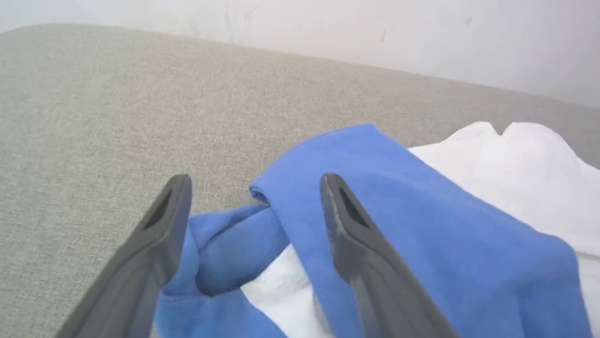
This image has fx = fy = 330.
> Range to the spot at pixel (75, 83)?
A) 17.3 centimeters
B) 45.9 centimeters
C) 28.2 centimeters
C
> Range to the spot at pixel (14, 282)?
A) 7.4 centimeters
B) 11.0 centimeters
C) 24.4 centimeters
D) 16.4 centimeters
D
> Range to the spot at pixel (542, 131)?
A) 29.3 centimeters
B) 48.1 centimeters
A
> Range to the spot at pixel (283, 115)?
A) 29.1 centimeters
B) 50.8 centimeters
A
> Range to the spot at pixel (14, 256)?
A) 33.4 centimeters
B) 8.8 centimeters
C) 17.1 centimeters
C
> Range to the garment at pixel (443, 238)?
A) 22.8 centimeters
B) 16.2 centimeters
B
